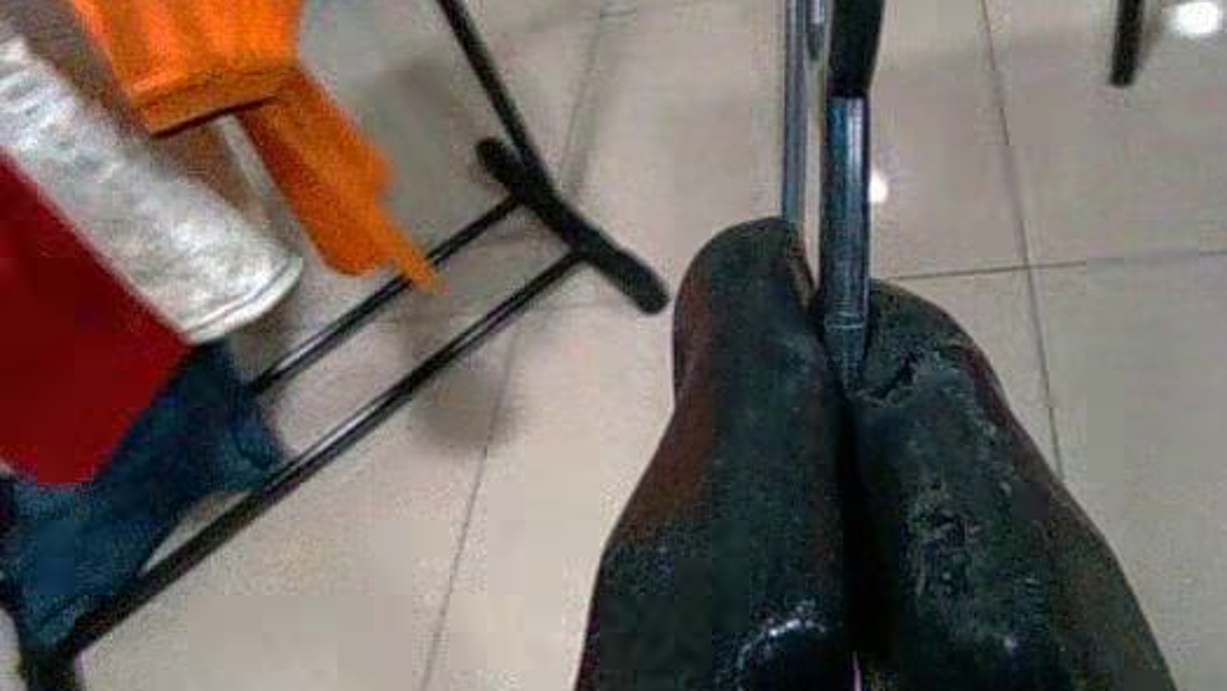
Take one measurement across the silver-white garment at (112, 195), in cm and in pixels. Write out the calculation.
Real size: about 7.5 cm
Opposite edges: (80, 237), (153, 145)
Size in the image = sqrt((153 - 80)^2 + (237 - 145)^2) = 117 px
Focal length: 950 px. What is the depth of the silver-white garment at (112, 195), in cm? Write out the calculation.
Distance = focal length * real size / size in the image = 950 * 7.5 / 117 = 60.9 cm
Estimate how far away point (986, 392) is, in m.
0.07
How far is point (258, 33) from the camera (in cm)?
61.8
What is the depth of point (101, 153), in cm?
56.3
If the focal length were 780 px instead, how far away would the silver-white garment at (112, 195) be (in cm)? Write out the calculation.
Distance = focal length * real size / size in the image = 780 * 7.5 / 117 = 50.0 cm
